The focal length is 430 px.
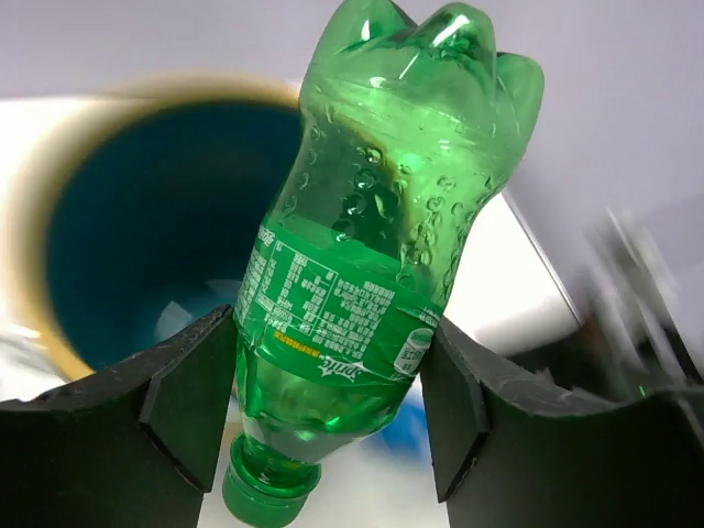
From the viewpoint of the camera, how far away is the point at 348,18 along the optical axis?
10.7 centimetres

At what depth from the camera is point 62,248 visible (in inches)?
9.44

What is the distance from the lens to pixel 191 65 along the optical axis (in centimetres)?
59.8

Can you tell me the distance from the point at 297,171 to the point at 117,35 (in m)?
0.563

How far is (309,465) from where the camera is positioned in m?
0.133

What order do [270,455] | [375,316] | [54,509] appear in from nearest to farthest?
[54,509]
[375,316]
[270,455]

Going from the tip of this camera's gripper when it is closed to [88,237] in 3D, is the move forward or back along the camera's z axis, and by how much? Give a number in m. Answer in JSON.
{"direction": "forward", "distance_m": 0.117}

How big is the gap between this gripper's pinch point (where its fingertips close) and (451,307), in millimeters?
484

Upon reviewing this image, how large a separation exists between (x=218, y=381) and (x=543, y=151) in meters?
0.759

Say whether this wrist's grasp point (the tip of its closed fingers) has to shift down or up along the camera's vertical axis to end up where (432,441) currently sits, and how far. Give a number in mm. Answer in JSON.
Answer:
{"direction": "down", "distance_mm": 32}

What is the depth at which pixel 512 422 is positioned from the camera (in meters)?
0.064

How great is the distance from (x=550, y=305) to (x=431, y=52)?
0.638 meters

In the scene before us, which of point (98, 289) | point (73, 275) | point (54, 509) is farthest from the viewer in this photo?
point (98, 289)

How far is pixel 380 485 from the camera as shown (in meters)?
0.476

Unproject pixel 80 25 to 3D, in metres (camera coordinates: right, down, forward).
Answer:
(-0.314, -0.289, 0.509)

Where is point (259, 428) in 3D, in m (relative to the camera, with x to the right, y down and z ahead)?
(-0.024, 0.045, 0.121)

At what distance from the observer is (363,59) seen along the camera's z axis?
0.340 feet

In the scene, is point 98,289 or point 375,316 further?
point 98,289

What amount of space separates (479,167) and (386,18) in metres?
0.044

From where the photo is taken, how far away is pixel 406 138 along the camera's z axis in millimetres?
101

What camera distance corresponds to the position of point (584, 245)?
0.692 m

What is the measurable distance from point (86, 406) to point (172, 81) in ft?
2.139

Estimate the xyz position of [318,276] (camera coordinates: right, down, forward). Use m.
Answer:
(-0.006, 0.002, 0.103)

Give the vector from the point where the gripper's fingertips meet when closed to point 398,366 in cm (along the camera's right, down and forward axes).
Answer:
(2.0, 0.9, -3.7)

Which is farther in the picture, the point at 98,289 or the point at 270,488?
the point at 98,289

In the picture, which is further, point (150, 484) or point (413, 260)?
point (413, 260)

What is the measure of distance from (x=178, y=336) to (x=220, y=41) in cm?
58.2
